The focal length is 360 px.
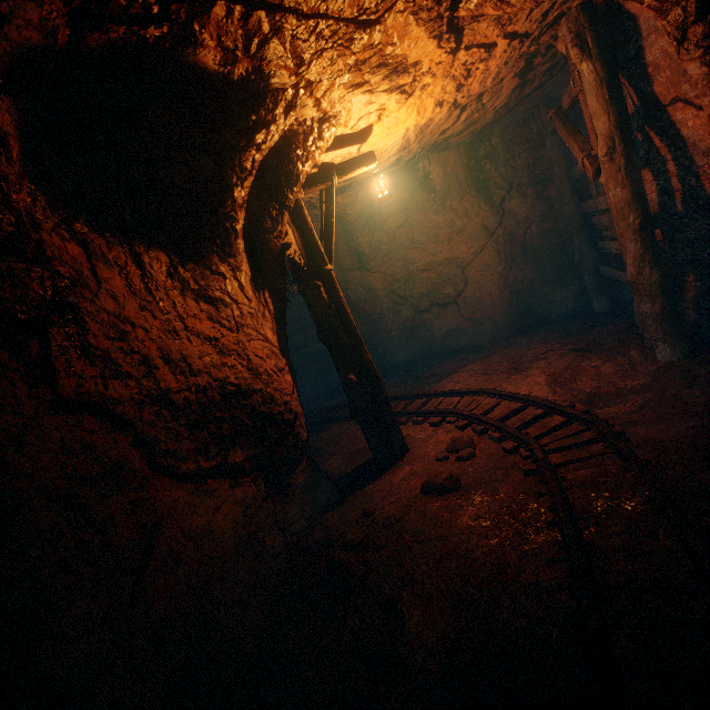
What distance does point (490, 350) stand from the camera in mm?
8273

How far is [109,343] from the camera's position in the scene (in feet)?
8.86

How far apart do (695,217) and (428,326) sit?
586cm

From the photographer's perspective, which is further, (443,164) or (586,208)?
(443,164)

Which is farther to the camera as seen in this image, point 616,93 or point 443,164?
point 443,164

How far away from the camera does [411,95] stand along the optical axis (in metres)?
4.54

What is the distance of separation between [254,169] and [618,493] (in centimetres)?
453

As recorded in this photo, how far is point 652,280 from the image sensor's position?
4648 mm

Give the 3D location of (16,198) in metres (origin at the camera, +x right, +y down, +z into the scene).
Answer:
(-2.15, -0.99, 2.25)

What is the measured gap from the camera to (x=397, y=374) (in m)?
9.97

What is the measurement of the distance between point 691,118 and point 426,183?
4901mm

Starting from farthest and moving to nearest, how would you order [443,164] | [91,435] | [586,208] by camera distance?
[443,164]
[586,208]
[91,435]

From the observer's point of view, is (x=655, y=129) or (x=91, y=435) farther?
(x=655, y=129)

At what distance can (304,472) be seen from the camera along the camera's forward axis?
15.6 feet

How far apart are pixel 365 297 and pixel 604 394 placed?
6357 millimetres

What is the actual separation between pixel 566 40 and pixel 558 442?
486 centimetres

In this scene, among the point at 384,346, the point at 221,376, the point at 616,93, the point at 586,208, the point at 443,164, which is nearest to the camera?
the point at 221,376

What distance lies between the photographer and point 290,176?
4.32 meters

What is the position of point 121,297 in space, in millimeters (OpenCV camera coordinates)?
(-1880, -460, 2857)

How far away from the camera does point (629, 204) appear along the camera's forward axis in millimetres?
4500

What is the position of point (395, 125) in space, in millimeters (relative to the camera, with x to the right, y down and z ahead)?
(571, -3229, 5004)

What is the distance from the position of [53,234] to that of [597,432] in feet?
17.4

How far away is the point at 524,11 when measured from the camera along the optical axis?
3.81m
